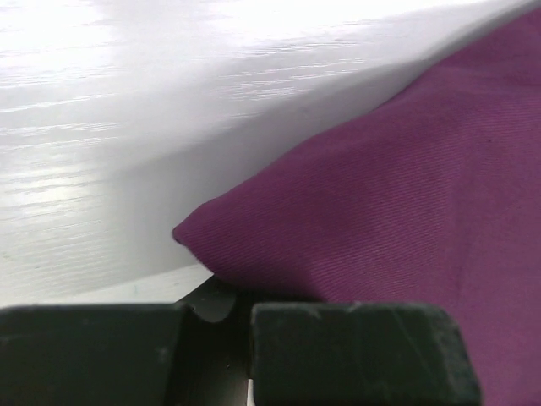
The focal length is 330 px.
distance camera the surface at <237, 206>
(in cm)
9.5 centimetres

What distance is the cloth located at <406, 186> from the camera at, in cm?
9.8 centimetres

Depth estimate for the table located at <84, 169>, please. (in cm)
11.2 centimetres

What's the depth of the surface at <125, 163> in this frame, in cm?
11.5 centimetres

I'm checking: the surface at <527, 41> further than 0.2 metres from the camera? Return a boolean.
False

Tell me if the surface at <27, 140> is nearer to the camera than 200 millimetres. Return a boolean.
True

